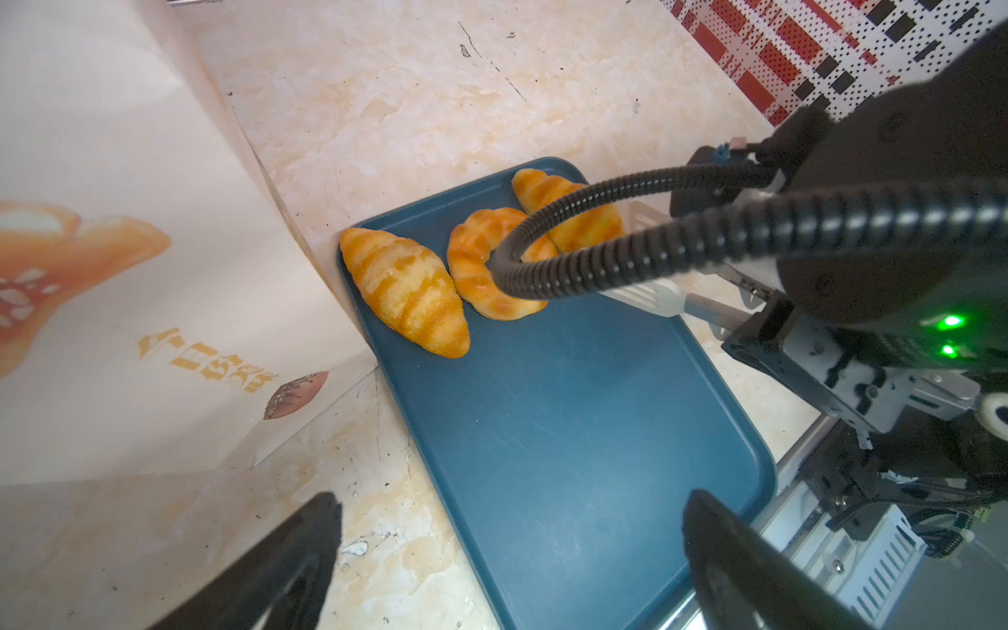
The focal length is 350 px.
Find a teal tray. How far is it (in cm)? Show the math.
Location: (573, 436)
Edge pixels: (428, 472), (699, 344)
Apparent size = √((699 − 428)² + (472 − 344)²) = 300 px
Actual size ≈ 27.3 cm
Distance = focal length × actual size / apparent size = 350 × 27.3 / 300 = 31.9 cm
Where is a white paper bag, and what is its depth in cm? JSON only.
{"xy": [109, 218], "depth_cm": 8.3}
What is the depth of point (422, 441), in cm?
27.6
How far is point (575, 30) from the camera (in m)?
0.505
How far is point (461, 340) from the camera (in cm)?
28.2
